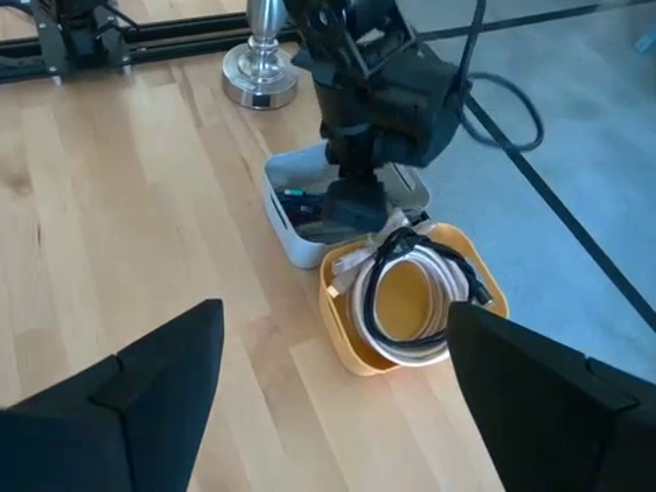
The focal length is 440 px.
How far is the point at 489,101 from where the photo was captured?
222.2 cm

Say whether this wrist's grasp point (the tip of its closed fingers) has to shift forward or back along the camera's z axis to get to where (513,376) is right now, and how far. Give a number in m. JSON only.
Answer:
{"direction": "back", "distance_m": 0.027}

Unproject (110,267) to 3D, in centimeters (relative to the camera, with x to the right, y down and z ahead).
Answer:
(-26.8, 2.6, 52.6)

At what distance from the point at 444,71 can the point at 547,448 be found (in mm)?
336

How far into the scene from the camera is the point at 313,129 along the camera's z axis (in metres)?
0.72

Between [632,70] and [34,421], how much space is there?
3.30m

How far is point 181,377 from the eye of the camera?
0.07m

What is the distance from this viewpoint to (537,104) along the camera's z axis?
7.513ft

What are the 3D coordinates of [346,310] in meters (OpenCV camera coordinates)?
(0.019, 0.072, 0.496)

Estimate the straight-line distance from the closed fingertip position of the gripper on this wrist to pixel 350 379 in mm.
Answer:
432

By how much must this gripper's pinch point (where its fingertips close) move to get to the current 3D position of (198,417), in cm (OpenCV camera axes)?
(-2.9, 1.6, -2.3)

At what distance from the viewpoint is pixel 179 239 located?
566 millimetres

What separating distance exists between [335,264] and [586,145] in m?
2.18

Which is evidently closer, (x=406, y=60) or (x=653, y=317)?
(x=406, y=60)

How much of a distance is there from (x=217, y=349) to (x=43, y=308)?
0.49 m

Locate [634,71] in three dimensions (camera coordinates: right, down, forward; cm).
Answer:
(174.4, -99.5, 262.9)

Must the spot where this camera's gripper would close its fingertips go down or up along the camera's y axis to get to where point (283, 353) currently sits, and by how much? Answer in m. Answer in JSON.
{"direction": "down", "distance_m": 0.107}

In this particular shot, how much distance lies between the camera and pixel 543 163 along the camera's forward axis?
81.05 inches

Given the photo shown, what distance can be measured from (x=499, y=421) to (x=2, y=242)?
607 mm

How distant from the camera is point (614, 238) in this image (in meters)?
1.91

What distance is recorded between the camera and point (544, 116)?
7.368ft

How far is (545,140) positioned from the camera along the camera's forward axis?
7.060ft

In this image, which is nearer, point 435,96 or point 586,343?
point 435,96

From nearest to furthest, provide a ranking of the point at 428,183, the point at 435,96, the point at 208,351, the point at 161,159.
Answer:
1. the point at 208,351
2. the point at 435,96
3. the point at 161,159
4. the point at 428,183

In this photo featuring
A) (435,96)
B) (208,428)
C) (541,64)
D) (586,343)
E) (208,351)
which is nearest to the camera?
(208,351)

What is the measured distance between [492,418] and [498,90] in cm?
247.8

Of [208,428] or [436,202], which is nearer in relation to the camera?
[208,428]
